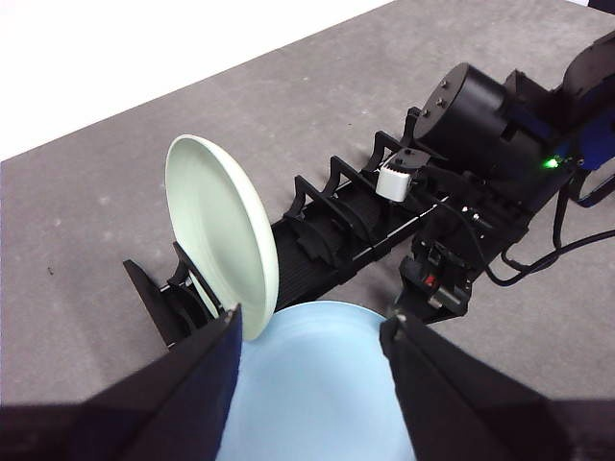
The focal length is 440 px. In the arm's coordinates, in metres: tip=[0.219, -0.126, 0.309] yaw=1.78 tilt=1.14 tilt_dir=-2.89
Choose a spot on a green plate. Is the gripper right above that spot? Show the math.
Green plate: at (222, 241)
Spot straight below the gripper: below the picture
Offset right in the picture ≈ -0.118 m
Offset up in the picture ≈ 0.245 m
Picture right, in the arm's axes = (cos(yaw), sin(yaw)) = (cos(1.78), sin(1.78)) = (-0.208, 0.978)
Picture up, in the arm's axes = (-sin(yaw), cos(yaw)) = (-0.978, -0.208)
Move = offset right × picture right + offset up × picture up = -0.118 × (-0.208, 0.978) + 0.245 × (-0.978, -0.208) = (-0.215, -0.166) m
Goal = tip + move = (0.219, -0.126) + (-0.215, -0.166) = (0.004, -0.292) m
Distance to move = √((-0.215)² + (-0.166)²) = 0.272 m
Lined up (within 0.02 m)? 0.272 ≥ 0.02, so no
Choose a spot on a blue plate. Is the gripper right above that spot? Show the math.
Blue plate: at (317, 385)
Spot straight below the gripper: below the picture
Offset right in the picture ≈ -0.027 m
Offset up in the picture ≈ 0.123 m
Picture right, in the arm's axes = (cos(yaw), sin(yaw)) = (cos(1.78), sin(1.78)) = (-0.208, 0.978)
Picture up, in the arm's axes = (-sin(yaw), cos(yaw)) = (-0.978, -0.208)
Move = offset right × picture right + offset up × picture up = -0.027 × (-0.208, 0.978) + 0.123 × (-0.978, -0.208) = (-0.115, -0.052) m
Goal = tip + move = (0.219, -0.126) + (-0.115, -0.052) = (0.104, -0.178) m
Distance to move = √((-0.115)² + (-0.052)²) = 0.126 m
Lined up (within 0.02 m)? 0.126 ≥ 0.02, so no
